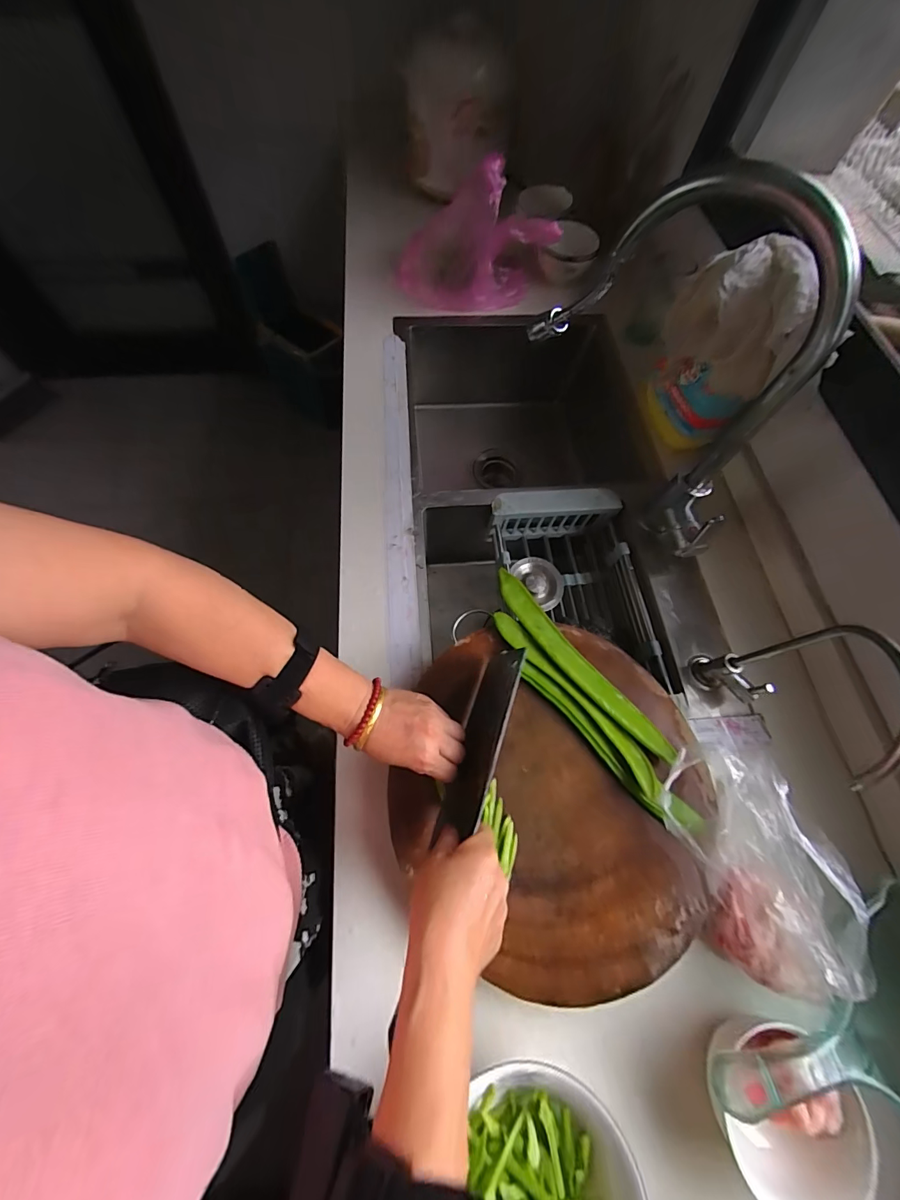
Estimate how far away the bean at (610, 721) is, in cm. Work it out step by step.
Edges: (503, 610), (704, 826)
Real size ~ 33.4 cm
Size in pixels = sqrt((704 - 503)**2 + (826 - 610)**2) = 295 px
Focal length ~ 430 px
Depth = focal length * real size / size in pixels = 430 * 33.4 / 295 = 48.7 cm
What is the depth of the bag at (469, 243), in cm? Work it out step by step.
Edges: (503, 168), (397, 281)
Real size ~ 26.4 cm
Size in pixels = sqrt((503 - 397)**2 + (281 - 168)**2) = 155 px
Depth = focal length * real size / size in pixels = 430 * 26.4 / 155 = 73.2 cm
